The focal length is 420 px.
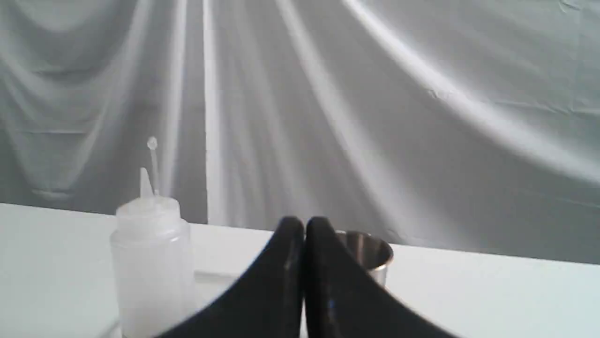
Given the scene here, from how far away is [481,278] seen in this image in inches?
24.46

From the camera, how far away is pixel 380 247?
1.366ft

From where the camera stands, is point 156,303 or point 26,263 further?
point 26,263

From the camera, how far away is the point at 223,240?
0.717 meters

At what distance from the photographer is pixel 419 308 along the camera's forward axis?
54.2 cm

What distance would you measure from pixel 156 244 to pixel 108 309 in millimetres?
212

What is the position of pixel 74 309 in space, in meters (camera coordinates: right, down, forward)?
(-0.276, 0.183, 0.514)

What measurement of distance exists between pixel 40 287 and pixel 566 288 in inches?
28.51

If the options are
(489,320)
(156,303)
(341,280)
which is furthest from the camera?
(489,320)

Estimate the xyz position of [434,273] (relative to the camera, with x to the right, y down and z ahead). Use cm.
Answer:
(20.0, 17.2, 63.2)

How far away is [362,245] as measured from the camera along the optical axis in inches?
17.17

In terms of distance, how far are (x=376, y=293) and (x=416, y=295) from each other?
0.538 meters

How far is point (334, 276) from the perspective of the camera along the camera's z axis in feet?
0.267

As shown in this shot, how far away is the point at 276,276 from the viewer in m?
0.081

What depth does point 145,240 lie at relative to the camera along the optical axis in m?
0.367

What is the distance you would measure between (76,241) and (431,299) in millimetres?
565

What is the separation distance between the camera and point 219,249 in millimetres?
684

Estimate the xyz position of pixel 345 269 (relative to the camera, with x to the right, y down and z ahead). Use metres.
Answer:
(0.009, 0.022, 0.084)

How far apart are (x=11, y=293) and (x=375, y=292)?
24.55 inches

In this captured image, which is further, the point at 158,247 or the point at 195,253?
the point at 195,253

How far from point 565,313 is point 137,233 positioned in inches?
20.82

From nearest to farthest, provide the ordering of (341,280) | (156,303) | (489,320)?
(341,280) → (156,303) → (489,320)

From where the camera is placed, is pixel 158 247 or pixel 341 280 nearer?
pixel 341 280
